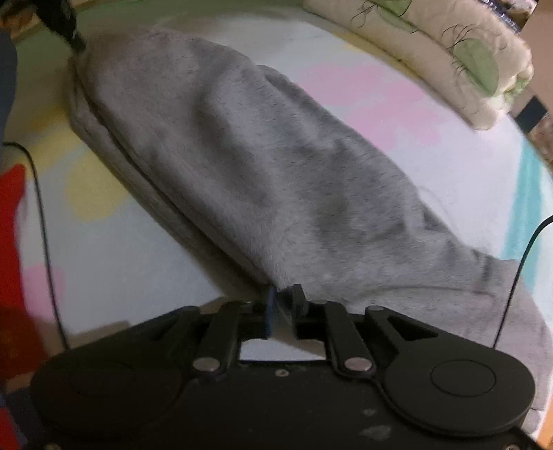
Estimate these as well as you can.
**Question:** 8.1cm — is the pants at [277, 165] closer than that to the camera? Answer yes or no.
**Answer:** no

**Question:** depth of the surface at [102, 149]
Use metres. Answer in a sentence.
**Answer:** Along the camera's viewing axis, the surface at [102, 149] is 0.158m out.

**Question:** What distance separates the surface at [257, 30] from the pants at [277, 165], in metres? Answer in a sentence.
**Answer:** From the surface at [257, 30] to the pants at [277, 165] it is 0.343m.

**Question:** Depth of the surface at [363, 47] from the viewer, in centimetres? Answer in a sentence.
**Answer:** The range from the camera to the surface at [363, 47] is 40.6cm.

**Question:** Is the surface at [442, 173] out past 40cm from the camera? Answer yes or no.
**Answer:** no

